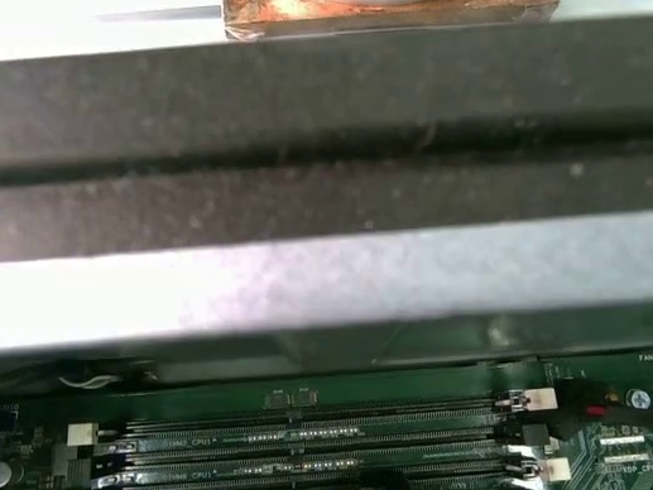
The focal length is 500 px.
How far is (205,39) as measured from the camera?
9.64 inches

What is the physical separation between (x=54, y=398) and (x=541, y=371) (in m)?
0.169

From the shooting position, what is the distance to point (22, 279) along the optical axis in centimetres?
2.9

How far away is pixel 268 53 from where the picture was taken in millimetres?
31

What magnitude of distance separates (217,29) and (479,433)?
0.213 meters

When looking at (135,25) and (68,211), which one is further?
(135,25)

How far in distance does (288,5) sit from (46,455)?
212 millimetres

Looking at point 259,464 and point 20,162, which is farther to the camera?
point 259,464

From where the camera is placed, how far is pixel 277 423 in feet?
0.540

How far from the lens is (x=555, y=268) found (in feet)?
0.095

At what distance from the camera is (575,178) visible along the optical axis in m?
0.031

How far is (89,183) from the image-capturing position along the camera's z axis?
1.19 inches

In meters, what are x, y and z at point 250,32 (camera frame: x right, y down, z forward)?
(-0.036, -0.100, 0.239)

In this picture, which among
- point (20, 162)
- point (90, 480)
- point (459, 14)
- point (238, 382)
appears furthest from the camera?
point (459, 14)

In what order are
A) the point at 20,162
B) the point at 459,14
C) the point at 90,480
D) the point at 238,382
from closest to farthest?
the point at 20,162, the point at 90,480, the point at 238,382, the point at 459,14

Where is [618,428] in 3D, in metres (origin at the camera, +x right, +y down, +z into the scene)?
(0.099, 0.062, 0.166)

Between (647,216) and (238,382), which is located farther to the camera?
(238,382)

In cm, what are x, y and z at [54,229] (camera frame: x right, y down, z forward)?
(-1.6, -0.1, 2.9)

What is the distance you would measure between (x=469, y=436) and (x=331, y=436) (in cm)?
4.5

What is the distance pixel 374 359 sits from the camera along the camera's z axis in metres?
0.161

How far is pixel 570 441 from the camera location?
0.539 feet

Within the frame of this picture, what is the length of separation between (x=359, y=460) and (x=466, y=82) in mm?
152
